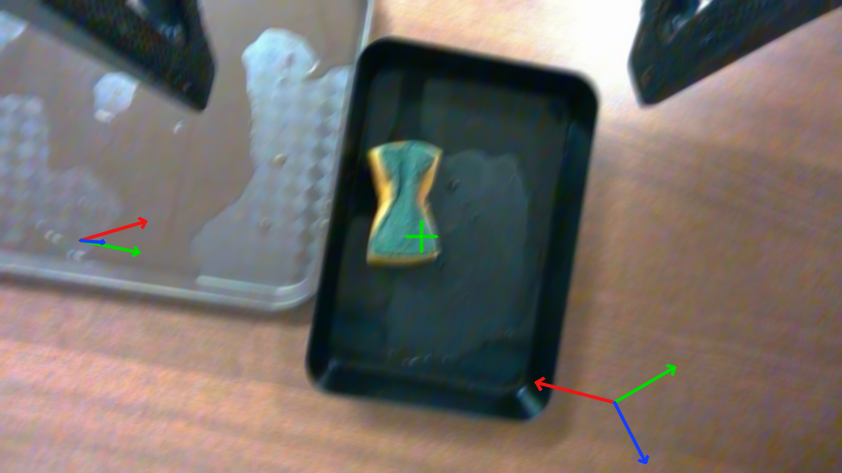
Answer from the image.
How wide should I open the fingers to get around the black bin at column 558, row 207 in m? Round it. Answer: 0.19 m
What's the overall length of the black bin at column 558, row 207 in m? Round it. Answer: 0.28 m
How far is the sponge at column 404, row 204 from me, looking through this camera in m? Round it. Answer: 0.33 m
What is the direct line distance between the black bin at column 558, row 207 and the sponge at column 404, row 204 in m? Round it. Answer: 0.13 m
